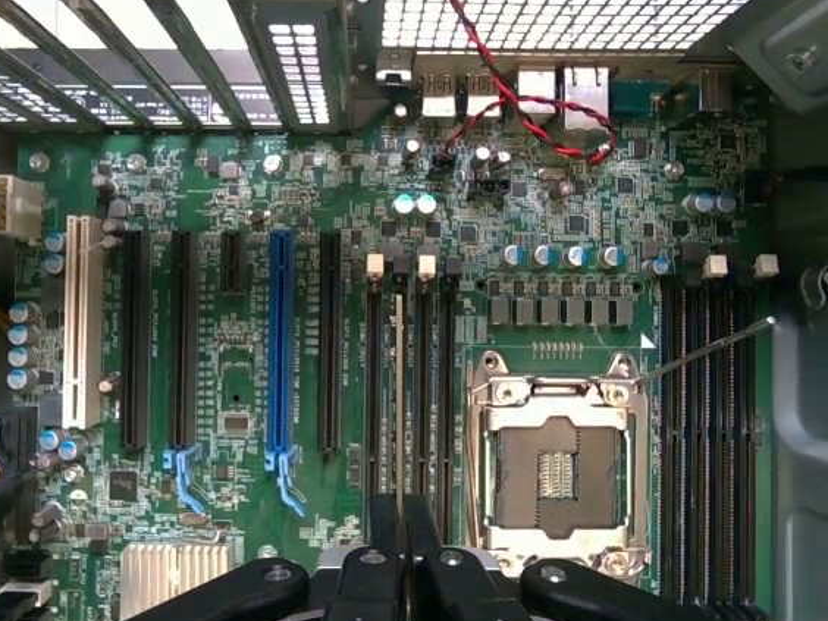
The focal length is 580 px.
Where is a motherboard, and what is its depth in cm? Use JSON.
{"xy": [275, 329], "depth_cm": 23.9}
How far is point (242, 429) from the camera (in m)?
0.24
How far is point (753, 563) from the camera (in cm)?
23.8
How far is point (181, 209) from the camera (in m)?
0.25
